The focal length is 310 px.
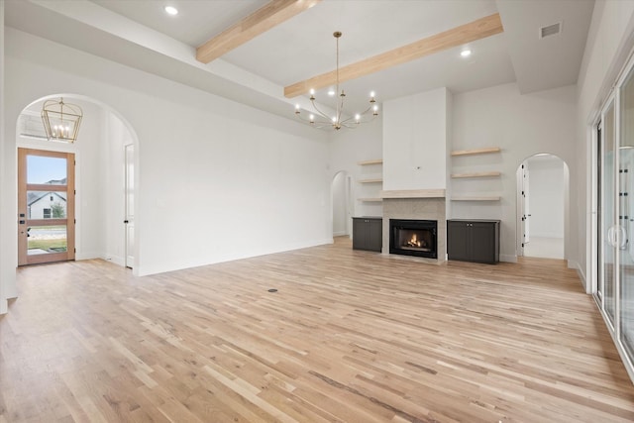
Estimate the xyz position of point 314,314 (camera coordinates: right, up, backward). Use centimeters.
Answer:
(-3, -118, -350)

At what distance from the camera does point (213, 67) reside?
554 cm

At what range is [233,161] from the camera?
7.05m

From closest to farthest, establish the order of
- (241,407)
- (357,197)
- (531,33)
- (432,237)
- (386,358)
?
(241,407)
(386,358)
(531,33)
(432,237)
(357,197)

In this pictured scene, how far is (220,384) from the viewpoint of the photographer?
84.4 inches

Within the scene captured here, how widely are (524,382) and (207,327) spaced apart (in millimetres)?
2778

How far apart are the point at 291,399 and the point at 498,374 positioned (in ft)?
4.98

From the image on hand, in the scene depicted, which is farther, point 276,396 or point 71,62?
point 71,62

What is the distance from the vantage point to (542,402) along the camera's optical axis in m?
1.92

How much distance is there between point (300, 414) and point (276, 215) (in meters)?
6.52

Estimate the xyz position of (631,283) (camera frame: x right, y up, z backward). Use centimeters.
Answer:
(250, -57, -242)

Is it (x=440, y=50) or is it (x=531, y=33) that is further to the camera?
(x=440, y=50)

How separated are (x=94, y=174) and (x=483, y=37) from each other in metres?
8.60

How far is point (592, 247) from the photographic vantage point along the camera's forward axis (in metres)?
4.17

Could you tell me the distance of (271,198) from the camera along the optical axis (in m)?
8.03

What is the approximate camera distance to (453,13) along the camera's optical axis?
13.9 feet

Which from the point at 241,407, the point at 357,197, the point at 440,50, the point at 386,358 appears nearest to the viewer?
the point at 241,407

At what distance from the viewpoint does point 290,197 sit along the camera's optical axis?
862 centimetres

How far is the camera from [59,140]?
21.6 ft

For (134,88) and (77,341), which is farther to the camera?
(134,88)

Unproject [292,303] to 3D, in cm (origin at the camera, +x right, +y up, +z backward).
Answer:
(-31, -117, -388)

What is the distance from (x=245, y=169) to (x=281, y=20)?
3812 mm

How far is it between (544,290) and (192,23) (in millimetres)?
6463
